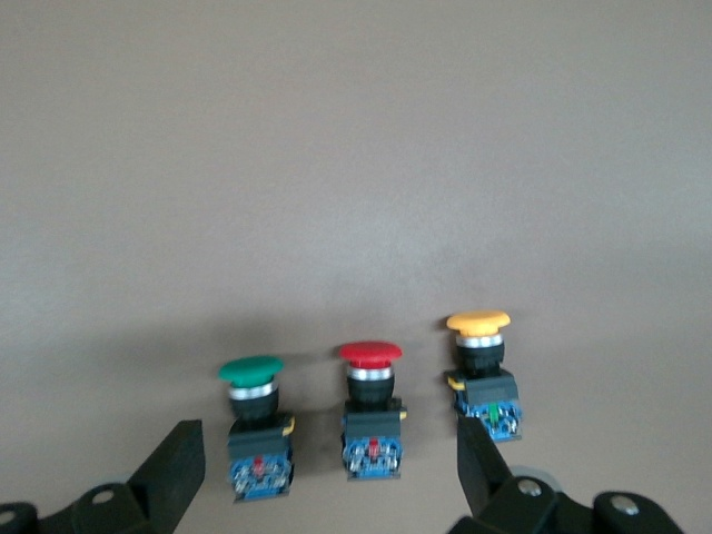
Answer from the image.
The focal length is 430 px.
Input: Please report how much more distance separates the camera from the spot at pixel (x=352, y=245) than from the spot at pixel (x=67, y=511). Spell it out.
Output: eighteen centimetres
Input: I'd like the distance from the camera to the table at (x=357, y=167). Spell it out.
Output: twenty-eight centimetres
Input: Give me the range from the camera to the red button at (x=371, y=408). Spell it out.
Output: twenty-six centimetres
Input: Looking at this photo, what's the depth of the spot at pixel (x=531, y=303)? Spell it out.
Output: twenty-nine centimetres
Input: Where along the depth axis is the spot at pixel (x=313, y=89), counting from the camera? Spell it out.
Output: twenty-eight centimetres
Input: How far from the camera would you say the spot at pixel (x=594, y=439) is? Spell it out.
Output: twenty-nine centimetres
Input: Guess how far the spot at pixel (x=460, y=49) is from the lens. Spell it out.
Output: twenty-nine centimetres
